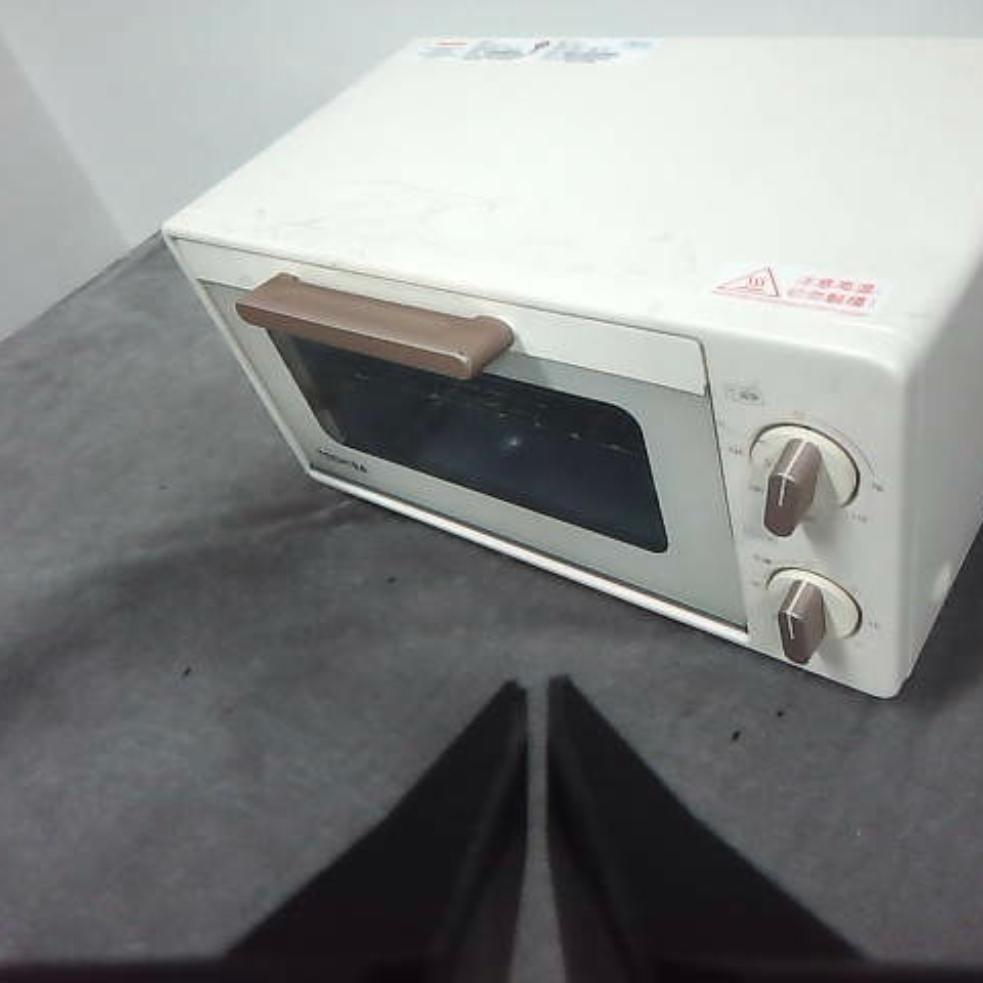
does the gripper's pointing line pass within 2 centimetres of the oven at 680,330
no

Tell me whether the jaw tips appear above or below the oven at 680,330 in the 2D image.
below

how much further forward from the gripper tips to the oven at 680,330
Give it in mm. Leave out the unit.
188

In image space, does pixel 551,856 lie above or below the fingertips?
below

